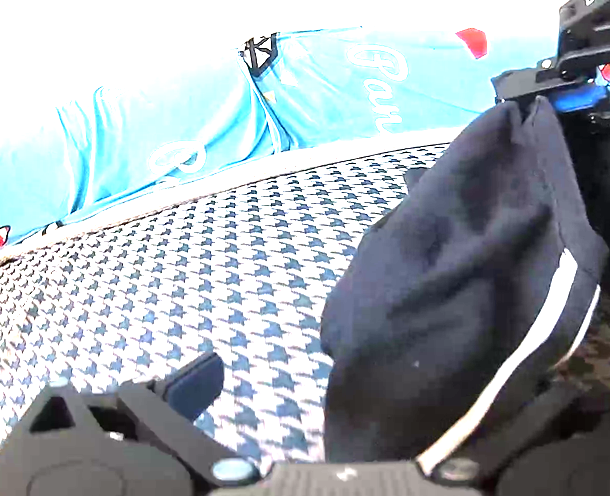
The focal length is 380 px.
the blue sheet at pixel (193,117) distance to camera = 471 mm
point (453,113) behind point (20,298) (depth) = 147 mm
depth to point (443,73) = 494 mm
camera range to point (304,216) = 357 mm
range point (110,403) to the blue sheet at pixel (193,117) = 452 mm
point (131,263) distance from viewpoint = 363 mm
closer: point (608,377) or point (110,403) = point (110,403)
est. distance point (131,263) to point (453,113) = 466 mm
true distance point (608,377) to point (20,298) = 539 mm
